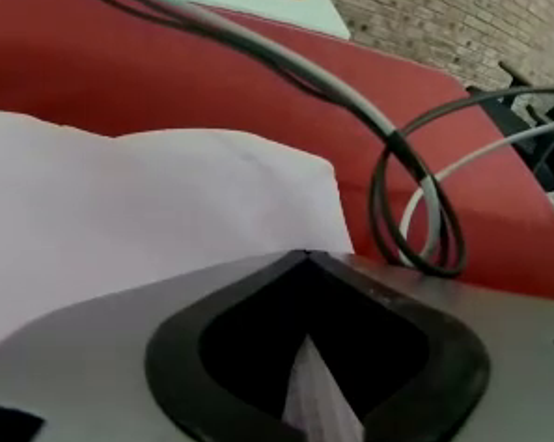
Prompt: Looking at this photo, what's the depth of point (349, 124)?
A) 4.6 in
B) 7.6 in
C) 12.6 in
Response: B

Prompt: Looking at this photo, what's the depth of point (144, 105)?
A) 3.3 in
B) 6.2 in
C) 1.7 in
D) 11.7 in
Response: B

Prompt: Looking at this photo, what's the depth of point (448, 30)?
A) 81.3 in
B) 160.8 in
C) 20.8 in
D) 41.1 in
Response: D

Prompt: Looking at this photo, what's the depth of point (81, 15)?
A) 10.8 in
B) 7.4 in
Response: B

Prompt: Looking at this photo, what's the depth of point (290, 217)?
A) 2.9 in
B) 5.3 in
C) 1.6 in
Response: B

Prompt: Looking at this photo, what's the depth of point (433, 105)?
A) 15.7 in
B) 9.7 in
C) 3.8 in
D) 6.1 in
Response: B

